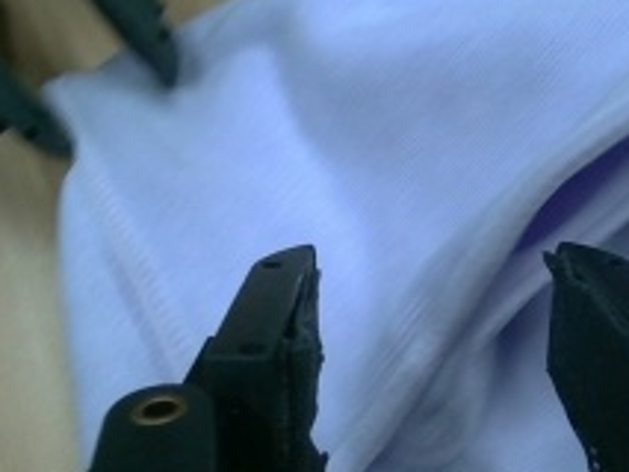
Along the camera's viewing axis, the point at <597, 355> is 77 mm out.
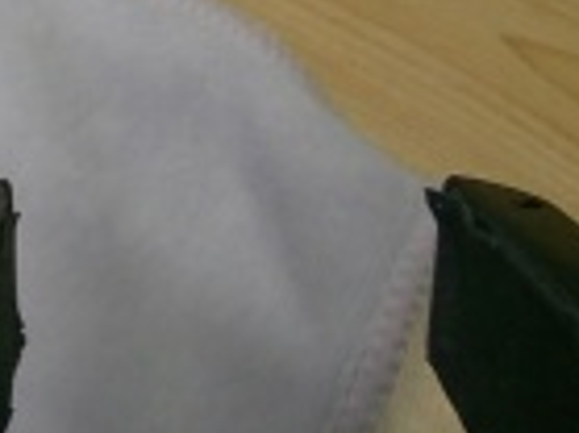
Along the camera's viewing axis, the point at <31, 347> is 117 mm out.
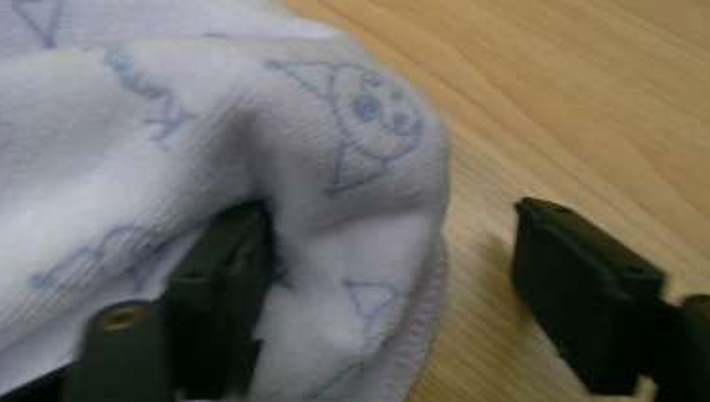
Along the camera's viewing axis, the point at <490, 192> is 120 mm out.
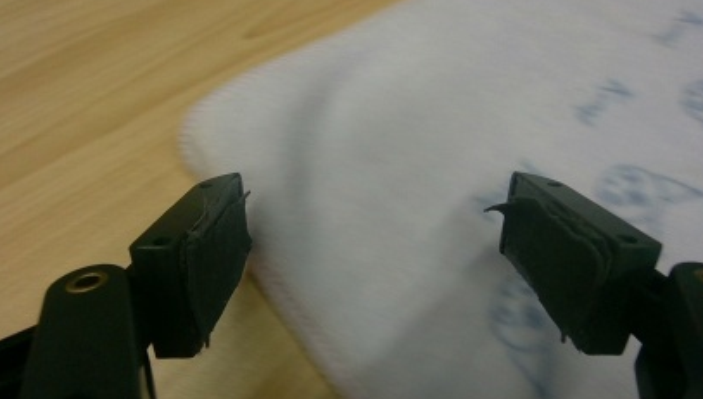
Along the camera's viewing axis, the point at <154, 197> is 117 mm out.
